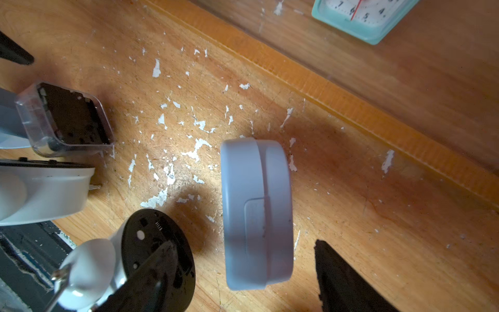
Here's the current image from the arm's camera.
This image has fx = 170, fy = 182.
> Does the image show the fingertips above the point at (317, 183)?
No.
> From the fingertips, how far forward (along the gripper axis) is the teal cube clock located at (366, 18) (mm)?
Still 99mm.
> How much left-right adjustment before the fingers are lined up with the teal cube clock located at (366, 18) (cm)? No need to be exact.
Roughly 9cm right for the teal cube clock located at (366, 18).
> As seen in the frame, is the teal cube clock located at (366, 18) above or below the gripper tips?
The teal cube clock located at (366, 18) appears above the gripper tips in the frame.
